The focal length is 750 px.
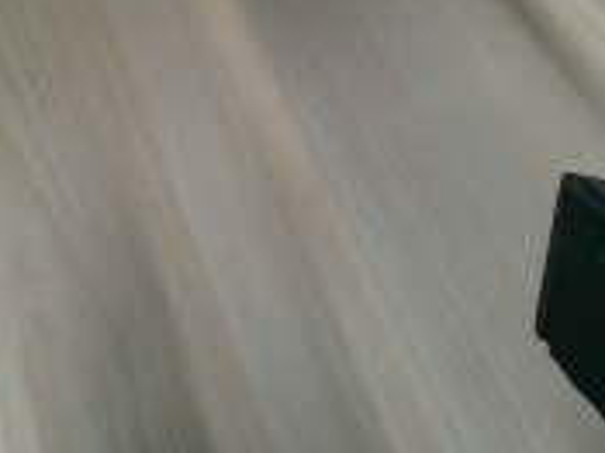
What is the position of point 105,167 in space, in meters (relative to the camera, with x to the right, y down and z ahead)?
(-0.044, -0.013, 0.162)

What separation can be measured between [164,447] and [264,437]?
1.8 cm

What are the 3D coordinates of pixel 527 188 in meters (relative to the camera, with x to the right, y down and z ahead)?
(0.047, -0.009, 0.169)

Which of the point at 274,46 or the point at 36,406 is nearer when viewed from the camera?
the point at 36,406

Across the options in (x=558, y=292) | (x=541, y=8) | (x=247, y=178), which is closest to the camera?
(x=558, y=292)

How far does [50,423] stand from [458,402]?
0.08 metres

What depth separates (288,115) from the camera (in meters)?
0.17

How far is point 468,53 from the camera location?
0.600 ft

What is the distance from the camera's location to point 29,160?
0.16 meters

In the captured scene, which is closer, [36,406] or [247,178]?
[36,406]

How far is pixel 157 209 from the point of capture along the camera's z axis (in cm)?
15.9

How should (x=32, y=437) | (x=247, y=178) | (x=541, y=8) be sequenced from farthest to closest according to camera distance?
(x=541, y=8) > (x=247, y=178) > (x=32, y=437)

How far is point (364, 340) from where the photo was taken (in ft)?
0.50

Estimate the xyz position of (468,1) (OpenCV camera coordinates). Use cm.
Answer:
(4.0, -5.6, 19.0)

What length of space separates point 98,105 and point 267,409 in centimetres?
7.8

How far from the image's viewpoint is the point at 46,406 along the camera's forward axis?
0.14 metres

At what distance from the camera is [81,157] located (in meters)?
0.16

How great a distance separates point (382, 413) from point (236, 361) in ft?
0.09

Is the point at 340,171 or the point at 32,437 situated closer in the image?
the point at 32,437

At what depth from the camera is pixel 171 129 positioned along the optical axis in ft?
0.55

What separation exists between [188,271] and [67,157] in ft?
0.13

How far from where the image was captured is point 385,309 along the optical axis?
0.508ft

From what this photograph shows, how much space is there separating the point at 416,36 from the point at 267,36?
0.116 feet
